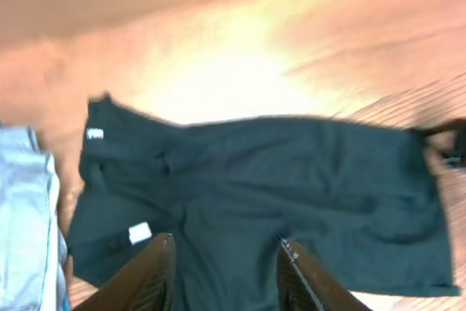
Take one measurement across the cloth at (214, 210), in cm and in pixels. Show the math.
Physical size ≈ 57.1 cm
Edges: (81, 197), (448, 234)
Size in pixels = √((448 - 81)² + (234 - 197)²) = 369 px
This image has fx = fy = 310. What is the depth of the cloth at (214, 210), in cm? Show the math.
Distance from the camera = focal length · physical size / size in pixels = 310 · 57.1 / 369 = 48.0 cm
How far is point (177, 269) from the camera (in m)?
0.442
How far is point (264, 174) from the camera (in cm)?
48.6
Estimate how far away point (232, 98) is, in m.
0.510
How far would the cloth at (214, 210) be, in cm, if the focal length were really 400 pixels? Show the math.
Distance from the camera = focal length · physical size / size in pixels = 400 · 57.1 / 369 = 61.9 cm
